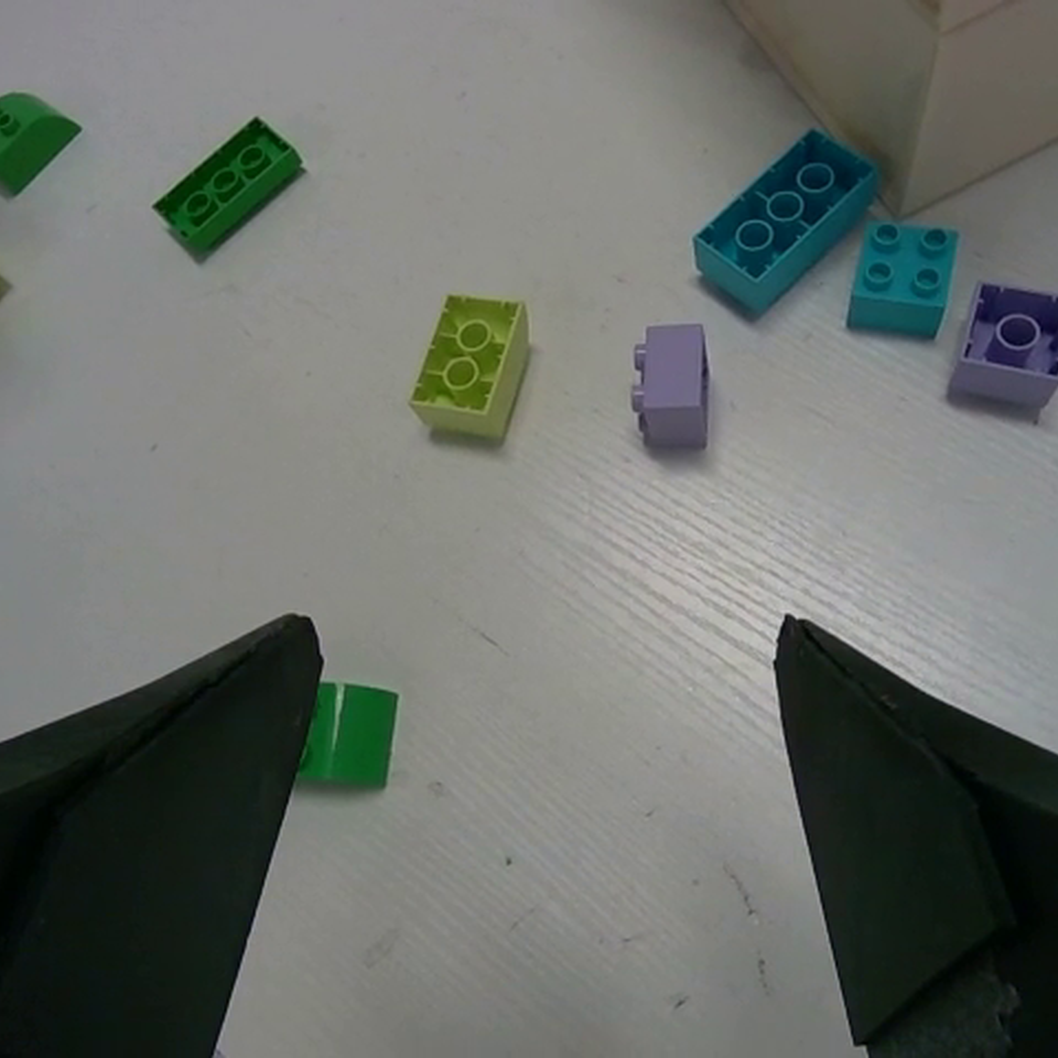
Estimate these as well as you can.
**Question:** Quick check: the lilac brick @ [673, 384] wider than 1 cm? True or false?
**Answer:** true

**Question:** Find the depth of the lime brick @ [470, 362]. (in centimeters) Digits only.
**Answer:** 31.5

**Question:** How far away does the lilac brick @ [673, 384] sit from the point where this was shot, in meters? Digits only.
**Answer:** 0.285

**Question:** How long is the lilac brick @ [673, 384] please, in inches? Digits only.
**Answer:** 1.7

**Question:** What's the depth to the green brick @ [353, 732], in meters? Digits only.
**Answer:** 0.286

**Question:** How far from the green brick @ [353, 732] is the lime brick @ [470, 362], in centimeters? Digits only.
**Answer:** 13.6

